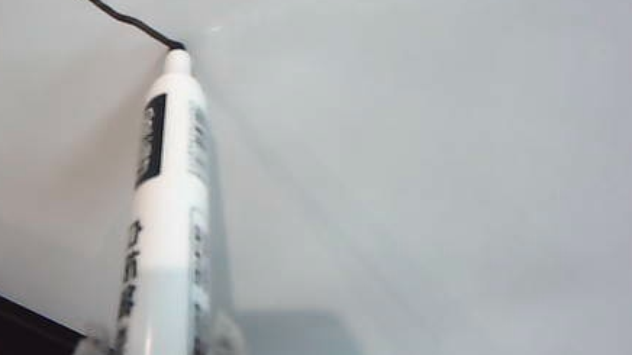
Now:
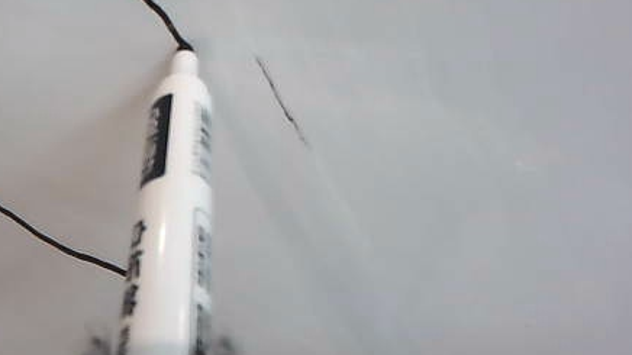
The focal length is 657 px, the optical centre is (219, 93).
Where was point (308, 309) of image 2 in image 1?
out of view
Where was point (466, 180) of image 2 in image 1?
out of view
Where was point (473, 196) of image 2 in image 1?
out of view
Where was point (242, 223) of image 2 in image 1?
out of view
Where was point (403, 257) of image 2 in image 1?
out of view
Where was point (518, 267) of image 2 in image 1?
out of view
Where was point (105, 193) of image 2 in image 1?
out of view
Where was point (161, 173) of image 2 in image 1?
moved
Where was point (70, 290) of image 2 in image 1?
out of view
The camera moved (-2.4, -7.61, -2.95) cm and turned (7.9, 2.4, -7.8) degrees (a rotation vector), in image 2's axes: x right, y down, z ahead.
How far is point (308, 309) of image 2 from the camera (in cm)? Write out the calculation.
Same point in image 1: out of view, so can't triangulate
Depth ≈ 19.0 cm
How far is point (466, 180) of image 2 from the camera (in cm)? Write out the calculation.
Same point in image 1: out of view, so can't triangulate
Depth ≈ 15.8 cm
